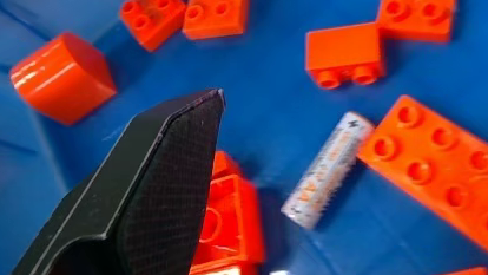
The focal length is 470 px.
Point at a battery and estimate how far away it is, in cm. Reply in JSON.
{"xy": [309, 200], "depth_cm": 16.6}
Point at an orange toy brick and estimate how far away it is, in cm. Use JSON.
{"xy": [63, 80], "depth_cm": 21.3}
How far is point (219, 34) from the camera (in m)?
0.23
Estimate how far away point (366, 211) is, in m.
0.17
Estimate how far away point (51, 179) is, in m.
0.21
